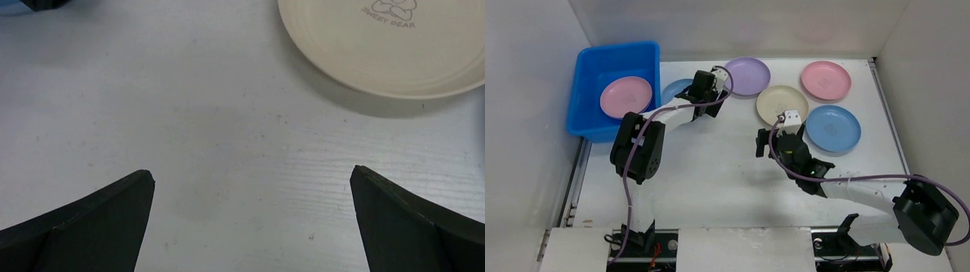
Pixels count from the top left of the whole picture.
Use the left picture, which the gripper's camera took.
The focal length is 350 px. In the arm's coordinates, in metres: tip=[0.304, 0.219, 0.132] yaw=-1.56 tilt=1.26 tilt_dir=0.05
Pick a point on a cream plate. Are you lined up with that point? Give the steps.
Cream plate: at (411, 2)
Spot straight below the gripper: (275, 214)
Gap right in the picture ≈ 0.120 m
Gap up in the picture ≈ 0.172 m
Picture right, in the arm's axes = (cos(yaw), sin(yaw)) = (cos(-1.56), sin(-1.56)) = (0.011, -1.000)
Picture up, in the arm's axes = (-sin(yaw), cos(yaw)) = (1.000, 0.011)
Move = gap right × picture right + gap up × picture up = 0.120 × (0.011, -1.000) + 0.172 × (1.000, 0.011) = (0.173, -0.118) m
Target = tip + move = (0.304, 0.219) + (0.173, -0.118) = (0.477, 0.101) m
Length of the move = √(0.173² + (-0.118)²) = 0.209 m
Lined up (within 0.02 m)? 0.209 ≥ 0.02, so no
